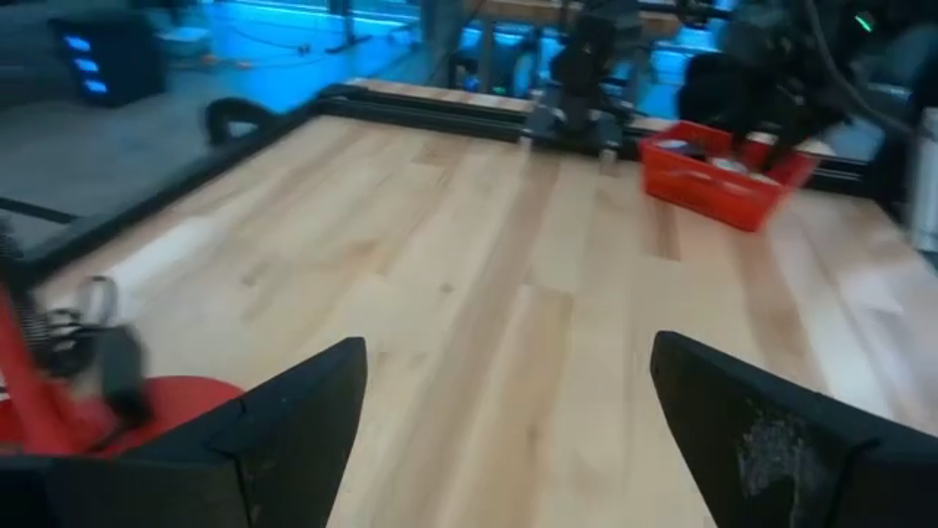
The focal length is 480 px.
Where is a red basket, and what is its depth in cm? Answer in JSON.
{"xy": [735, 198], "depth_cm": 47.0}
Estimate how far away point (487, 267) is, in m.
0.411
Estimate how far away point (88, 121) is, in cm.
289.2
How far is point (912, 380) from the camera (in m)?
0.326
